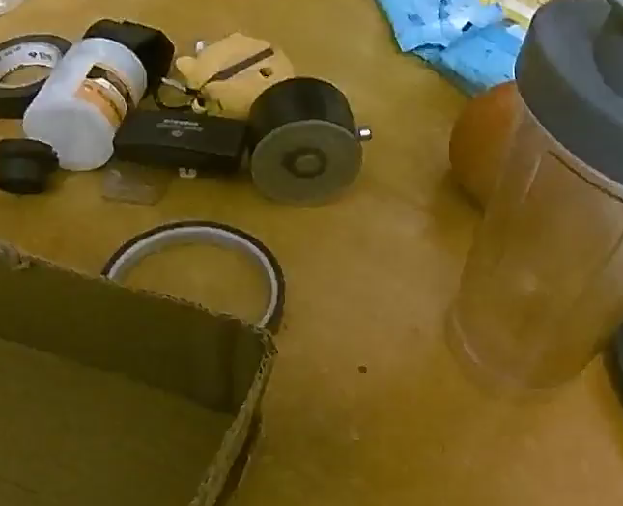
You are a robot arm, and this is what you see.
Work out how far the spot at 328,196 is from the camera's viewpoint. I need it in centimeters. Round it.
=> 40
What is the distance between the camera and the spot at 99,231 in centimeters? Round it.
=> 37
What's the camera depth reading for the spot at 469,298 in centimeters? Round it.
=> 32
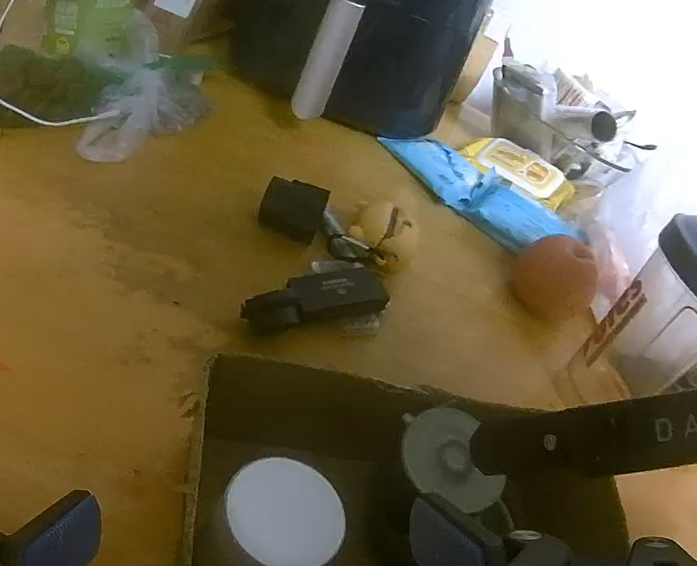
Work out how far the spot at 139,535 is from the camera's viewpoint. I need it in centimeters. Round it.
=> 26
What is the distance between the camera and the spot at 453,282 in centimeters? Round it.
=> 51
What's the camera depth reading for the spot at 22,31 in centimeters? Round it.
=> 59
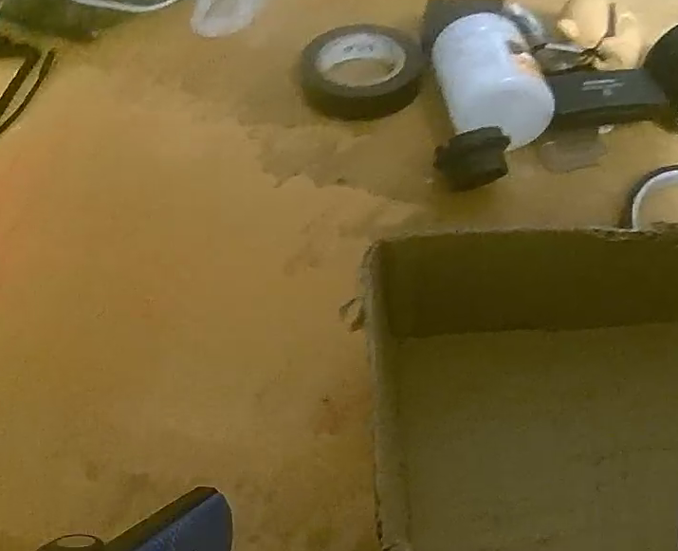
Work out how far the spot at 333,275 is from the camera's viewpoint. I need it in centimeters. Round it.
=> 34
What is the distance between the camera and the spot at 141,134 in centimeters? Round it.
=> 41
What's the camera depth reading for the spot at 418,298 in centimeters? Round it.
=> 28
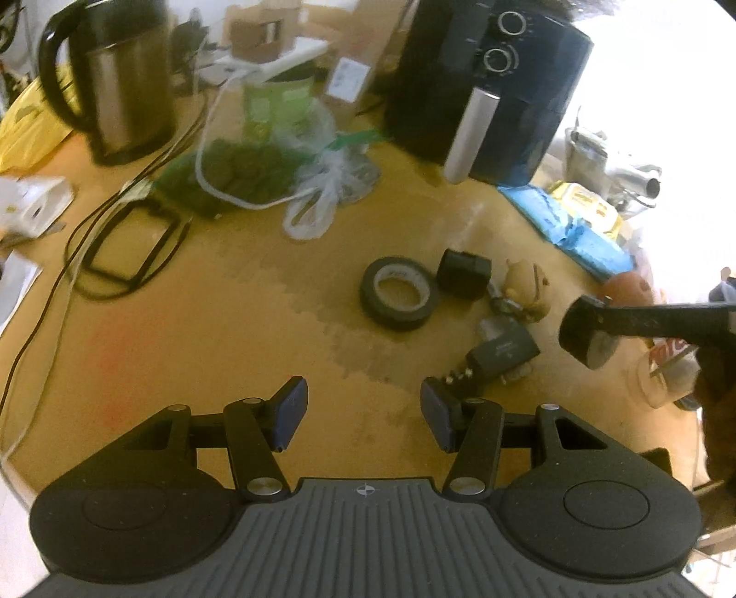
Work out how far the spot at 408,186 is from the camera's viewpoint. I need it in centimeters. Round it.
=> 42
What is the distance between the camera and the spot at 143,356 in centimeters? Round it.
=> 24
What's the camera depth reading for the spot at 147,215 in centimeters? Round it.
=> 32
